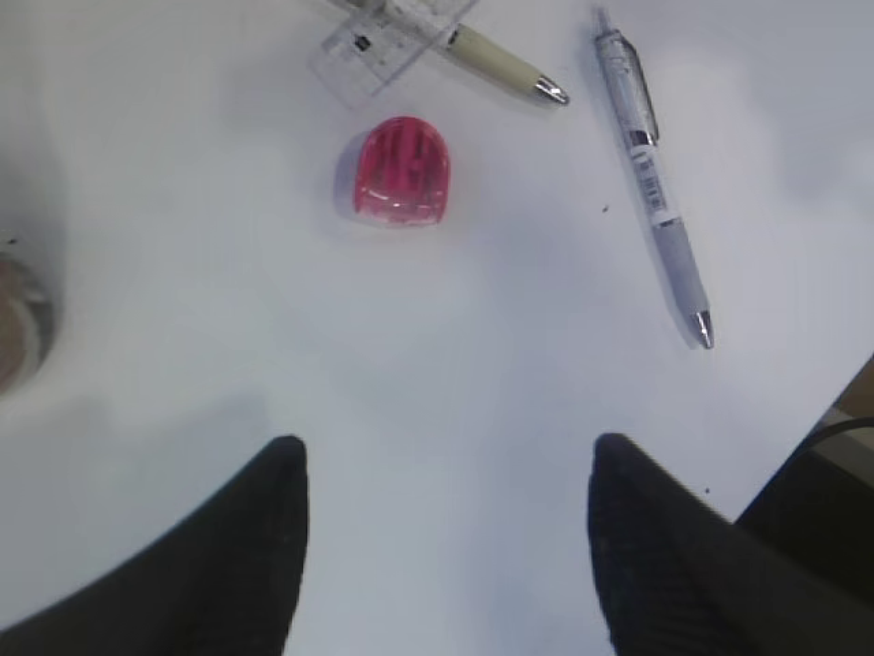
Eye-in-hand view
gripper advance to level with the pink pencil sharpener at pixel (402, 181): 6.3 in
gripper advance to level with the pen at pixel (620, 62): 7.7 in
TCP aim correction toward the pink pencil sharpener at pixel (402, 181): 0.7 in left, 1.0 in up
